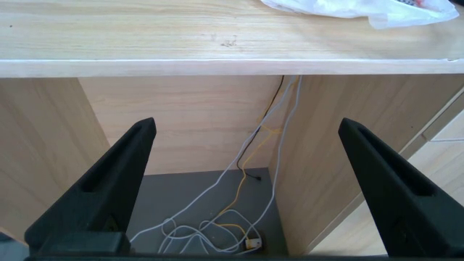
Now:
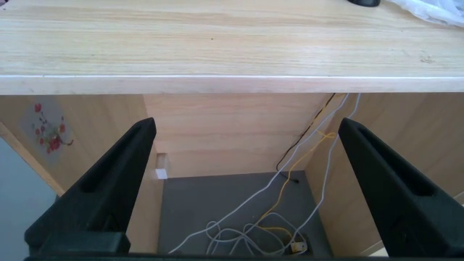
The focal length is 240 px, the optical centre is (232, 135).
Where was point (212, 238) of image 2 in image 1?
[167, 235]
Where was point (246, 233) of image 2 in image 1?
[201, 230]
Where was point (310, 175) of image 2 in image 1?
[271, 171]
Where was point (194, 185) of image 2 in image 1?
[155, 183]
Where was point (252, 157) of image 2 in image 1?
[210, 154]
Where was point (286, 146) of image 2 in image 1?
[242, 143]
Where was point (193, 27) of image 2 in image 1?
out of view
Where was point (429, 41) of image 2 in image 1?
[236, 28]
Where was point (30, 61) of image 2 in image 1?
out of view
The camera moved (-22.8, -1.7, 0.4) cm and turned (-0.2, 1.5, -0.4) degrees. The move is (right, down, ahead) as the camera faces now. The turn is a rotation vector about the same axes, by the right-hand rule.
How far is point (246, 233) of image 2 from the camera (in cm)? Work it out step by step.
Match in image 1: (201, 230)
Lens distortion: small
Without the rotation = (201, 230) rotated by (0.2, -1.5, 0.4) degrees = (194, 229)
Disparity in x = 194 - 246 = -52 px
Pixels from centre = 194 - 232 = -38 px
Depth = (focal length * move right - pixels from centre * move ahead) / disparity = (240 * (-22.8) - (-38) * 0.4) / (-52) = (-5472 - (-15.2)) / (-52) = -5456.8 / (-52) = 104.9 cm
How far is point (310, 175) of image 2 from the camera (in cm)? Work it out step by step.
Match in image 1: (271, 171)
Lens distortion: small
Without the rotation = (271, 171) rotated by (0.2, -1.5, 0.4) degrees = (264, 170)
Disparity in x = 264 - 310 = -46 px
Pixels from centre = 264 - 232 = 32 px
Depth = (focal length * move right - pixels from centre * move ahead) / disparity = (240 * (-22.8) - 32 * 0.4) / (-46) = (-5472 - 12.8) / (-46) = -5484.8 / (-46) = 119.2 cm
